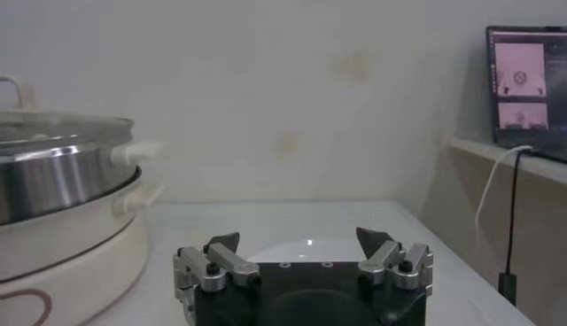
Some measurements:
Operator: Of the steamer at 52,167 and the plate at 310,248, which lies nearer to the camera?
A) the plate
B) the steamer
Robot: B
Operator: Judging by depth only, is pixel 525,245 nearer to the viewer than pixel 46,38?
A) No
B) Yes
Robot: A
Operator: I'm wondering how far the steamer at 52,167 is from the plate at 310,248.
A) 8.0 cm
B) 13.2 cm
C) 21.8 cm
D) 36.0 cm
Robot: D
Operator: camera to pixel 21,40 distance pls
A) 36.1 cm
B) 59.2 cm
Robot: B
